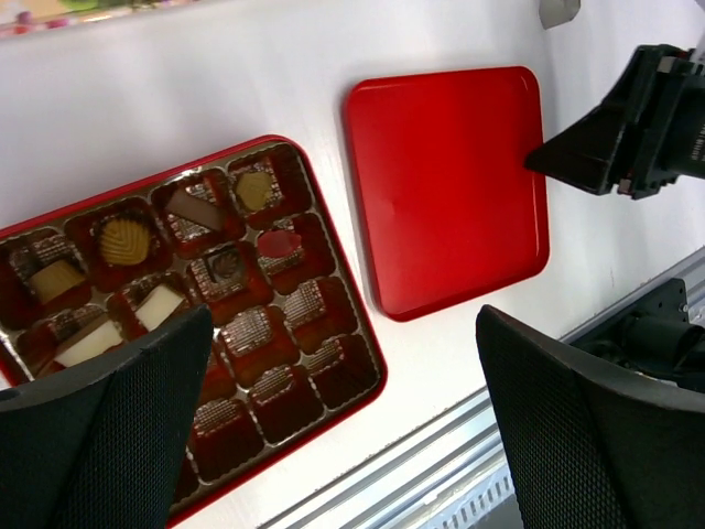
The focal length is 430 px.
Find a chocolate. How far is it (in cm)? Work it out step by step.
Location: (125, 236)
Opposite edges: (125, 218), (125, 266)
Size in the image = 266 - 218 = 48 px
True size ≈ 2.7 cm
Depth = focal length × true size / size in the image = 430 × 2.7 / 48 = 24.2 cm
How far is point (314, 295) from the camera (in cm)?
31.3
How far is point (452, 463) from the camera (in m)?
0.402
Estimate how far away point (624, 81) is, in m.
0.294
